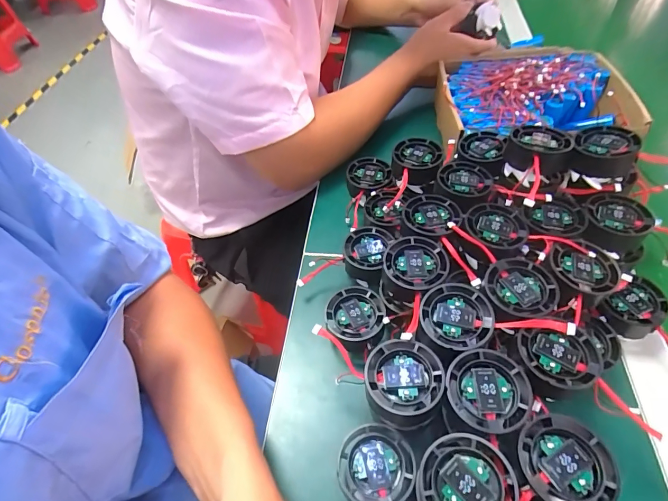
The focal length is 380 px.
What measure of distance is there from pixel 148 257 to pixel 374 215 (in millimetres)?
220

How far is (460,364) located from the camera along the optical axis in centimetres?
26.3

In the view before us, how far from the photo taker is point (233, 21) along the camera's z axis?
35.7cm

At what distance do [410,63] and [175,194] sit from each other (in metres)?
0.407

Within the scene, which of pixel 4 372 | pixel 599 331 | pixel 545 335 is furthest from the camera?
pixel 599 331

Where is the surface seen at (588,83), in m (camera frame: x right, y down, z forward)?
(0.303, -0.199, 0.456)

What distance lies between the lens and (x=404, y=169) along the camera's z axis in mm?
387

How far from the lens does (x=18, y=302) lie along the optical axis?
0.196 meters

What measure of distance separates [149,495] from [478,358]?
0.262 metres

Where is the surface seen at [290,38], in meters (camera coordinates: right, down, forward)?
(-0.045, -0.219, 0.397)

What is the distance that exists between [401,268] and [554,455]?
0.159m

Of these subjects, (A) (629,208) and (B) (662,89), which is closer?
(A) (629,208)

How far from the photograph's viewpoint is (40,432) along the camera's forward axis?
0.189m

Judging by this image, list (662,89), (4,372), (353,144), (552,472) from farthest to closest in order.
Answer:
1. (662,89)
2. (353,144)
3. (552,472)
4. (4,372)

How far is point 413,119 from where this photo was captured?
1.860 ft

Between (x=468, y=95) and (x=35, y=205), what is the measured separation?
445 millimetres

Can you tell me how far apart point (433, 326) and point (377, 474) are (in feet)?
0.355

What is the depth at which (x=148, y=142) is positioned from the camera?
1.838 ft

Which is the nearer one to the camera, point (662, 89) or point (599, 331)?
point (599, 331)

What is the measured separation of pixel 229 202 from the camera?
0.602 meters

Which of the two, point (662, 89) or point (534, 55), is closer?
point (534, 55)

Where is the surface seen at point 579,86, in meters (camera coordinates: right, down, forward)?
(0.291, -0.194, 0.455)

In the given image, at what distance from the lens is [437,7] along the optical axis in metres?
0.595
